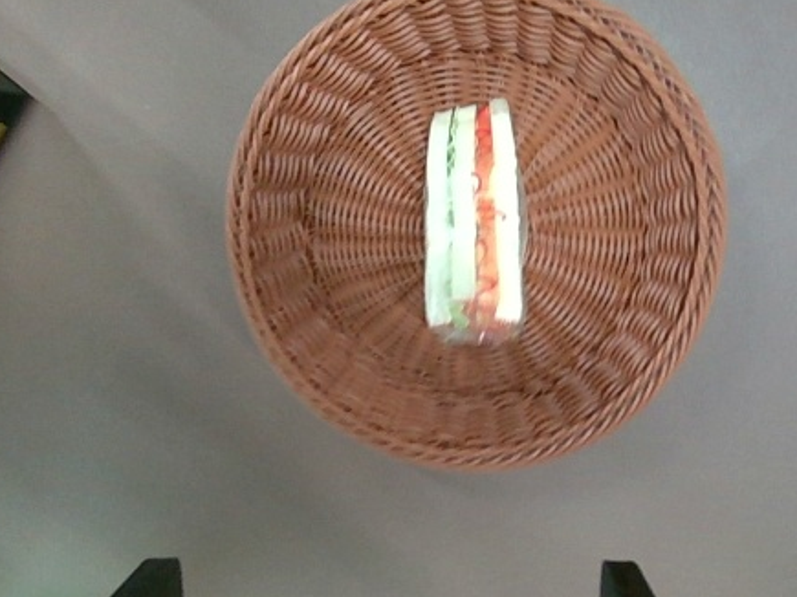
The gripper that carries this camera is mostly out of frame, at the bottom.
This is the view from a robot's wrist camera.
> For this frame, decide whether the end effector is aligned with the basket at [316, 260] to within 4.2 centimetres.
No
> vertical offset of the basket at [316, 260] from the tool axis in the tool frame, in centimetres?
5.4 centimetres up
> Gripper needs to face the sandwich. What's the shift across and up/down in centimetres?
2.5 centimetres to the right, 7.9 centimetres up
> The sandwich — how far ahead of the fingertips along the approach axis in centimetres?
22.5 centimetres
